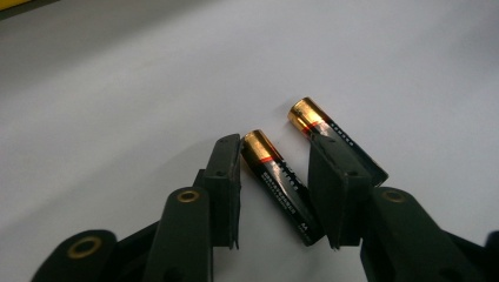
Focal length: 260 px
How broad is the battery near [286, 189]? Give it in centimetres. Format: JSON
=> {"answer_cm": 1.3}
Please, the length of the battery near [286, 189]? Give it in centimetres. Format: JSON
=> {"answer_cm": 5.0}
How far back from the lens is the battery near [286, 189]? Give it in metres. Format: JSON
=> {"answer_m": 0.099}
